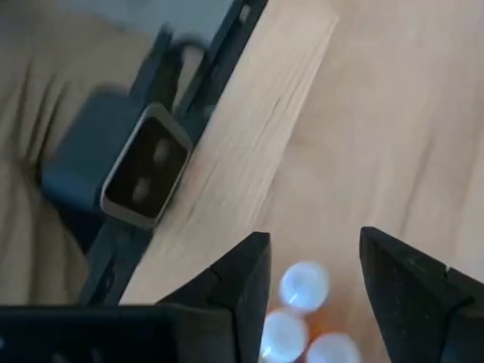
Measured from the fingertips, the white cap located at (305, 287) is 2 cm away.
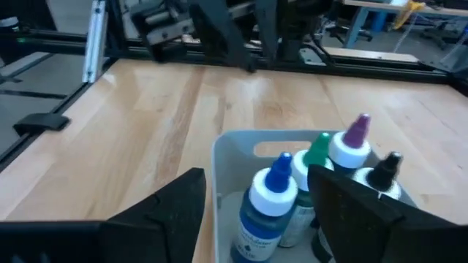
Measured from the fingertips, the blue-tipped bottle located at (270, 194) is 4 cm away.
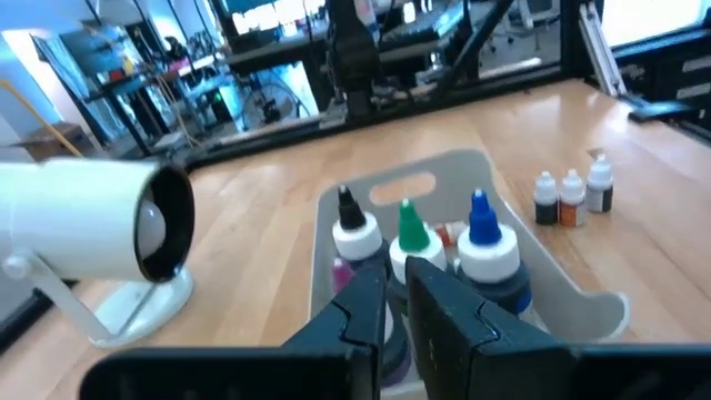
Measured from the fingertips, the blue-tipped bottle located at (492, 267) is 8 cm away.
